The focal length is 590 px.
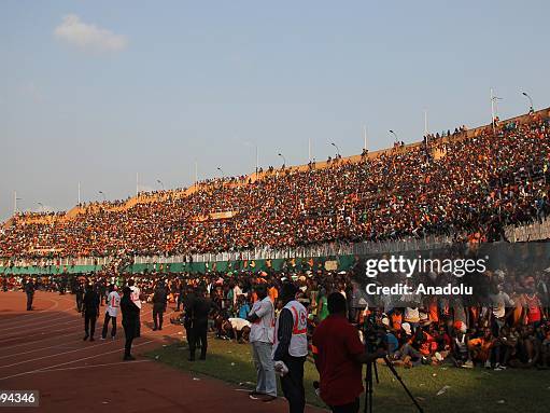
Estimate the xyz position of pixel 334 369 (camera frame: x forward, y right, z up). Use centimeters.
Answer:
(545, 55, -151)

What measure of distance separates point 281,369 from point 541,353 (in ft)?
22.1

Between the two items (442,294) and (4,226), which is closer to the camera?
(442,294)

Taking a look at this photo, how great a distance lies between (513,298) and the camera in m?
12.4

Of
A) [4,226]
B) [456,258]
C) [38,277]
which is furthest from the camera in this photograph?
[4,226]

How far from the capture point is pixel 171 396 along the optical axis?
33.0 ft

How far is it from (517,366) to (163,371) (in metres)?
7.38

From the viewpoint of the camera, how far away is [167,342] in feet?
60.0

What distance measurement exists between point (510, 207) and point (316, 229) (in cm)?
1884

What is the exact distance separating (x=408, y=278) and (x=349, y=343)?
908 centimetres

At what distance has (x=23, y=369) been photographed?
13995 millimetres

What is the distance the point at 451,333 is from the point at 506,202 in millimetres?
11376

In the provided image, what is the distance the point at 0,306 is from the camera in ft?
124

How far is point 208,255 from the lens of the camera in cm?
4403

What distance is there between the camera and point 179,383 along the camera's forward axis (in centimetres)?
1127

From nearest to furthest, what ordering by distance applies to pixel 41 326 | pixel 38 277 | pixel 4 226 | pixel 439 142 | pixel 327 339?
pixel 327 339 → pixel 41 326 → pixel 439 142 → pixel 38 277 → pixel 4 226

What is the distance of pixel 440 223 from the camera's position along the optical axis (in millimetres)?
24832

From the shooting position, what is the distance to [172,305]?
112ft

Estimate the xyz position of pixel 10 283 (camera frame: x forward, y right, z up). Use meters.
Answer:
(56.53, -25.10, -7.25)

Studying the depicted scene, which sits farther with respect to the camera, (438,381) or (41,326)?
(41,326)

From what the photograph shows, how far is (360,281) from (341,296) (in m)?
9.85

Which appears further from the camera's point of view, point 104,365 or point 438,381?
point 104,365

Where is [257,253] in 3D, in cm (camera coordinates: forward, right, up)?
(3993, -116, -322)
